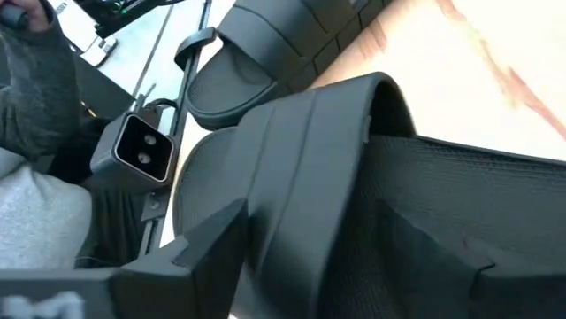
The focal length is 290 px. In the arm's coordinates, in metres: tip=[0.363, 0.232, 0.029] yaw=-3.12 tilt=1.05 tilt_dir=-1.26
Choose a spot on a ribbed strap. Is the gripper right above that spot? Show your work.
Ribbed strap: pixel (327, 151)
Going straight down, the gripper lands at: (312, 207)
Gap right in the picture: about 0.014 m
Gap up in the picture: about 0.008 m
Picture right, in the arm's axes = (cos(yaw), sin(yaw)) = (cos(-3.12), sin(-3.12)) = (-1.000, -0.022)
Picture up, in the arm's axes = (-sin(yaw), cos(yaw)) = (0.022, -1.000)
Move = gap right * picture right + gap up * picture up = 0.014 * (-1.000, -0.022) + 0.008 * (0.022, -1.000) = (-0.014, -0.008) m
Target = tip + move = (0.363, 0.232) + (-0.014, -0.008) = (0.349, 0.224) m
Distance to move = sqrt((-0.014)^2 + (-0.008)^2) = 0.016 m
Lined up (within 0.02 m)? 0.016 < 0.02, so yes
